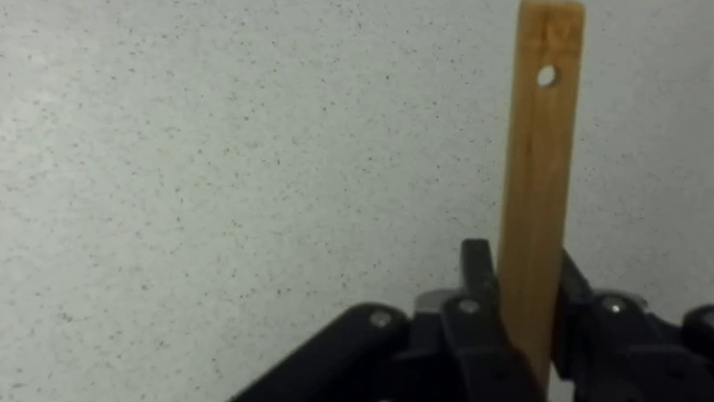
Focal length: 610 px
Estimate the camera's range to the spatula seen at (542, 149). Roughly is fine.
129 mm.
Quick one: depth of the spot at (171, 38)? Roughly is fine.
318 mm.
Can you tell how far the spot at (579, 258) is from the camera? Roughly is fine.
384 mm.
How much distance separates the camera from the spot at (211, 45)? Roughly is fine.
326 mm.
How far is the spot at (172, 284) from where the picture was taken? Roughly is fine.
289 mm.
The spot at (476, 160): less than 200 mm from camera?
No.
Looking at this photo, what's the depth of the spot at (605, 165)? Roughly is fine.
415 mm.
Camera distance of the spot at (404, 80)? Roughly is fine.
368 mm.
